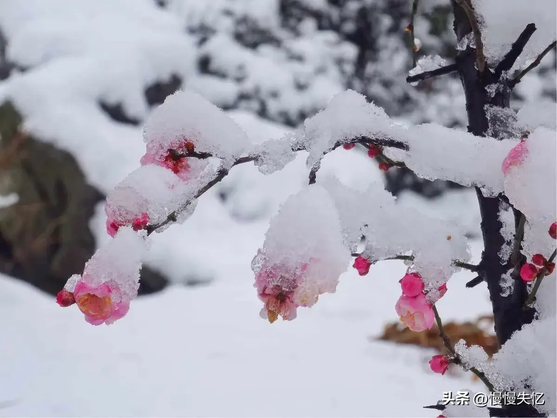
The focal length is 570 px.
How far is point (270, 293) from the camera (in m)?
0.21
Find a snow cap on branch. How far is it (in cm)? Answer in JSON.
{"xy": [300, 254], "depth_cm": 21.3}
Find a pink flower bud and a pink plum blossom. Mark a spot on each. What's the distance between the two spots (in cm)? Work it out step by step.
Pink flower bud: at (415, 312), depth ≈ 25.1 cm
Pink plum blossom: at (276, 293), depth ≈ 21.4 cm
Offset across the image ≈ 6.2 cm
Depth offset = 25.1 - 21.4 = 3.7 cm
Total distance = √(offset across the image² + depth offset²) = √(6.2² + 3.7²) = 7.2 cm
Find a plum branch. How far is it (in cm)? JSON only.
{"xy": [253, 158], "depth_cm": 26.0}
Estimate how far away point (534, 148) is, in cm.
21.8
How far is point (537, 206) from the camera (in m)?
0.21
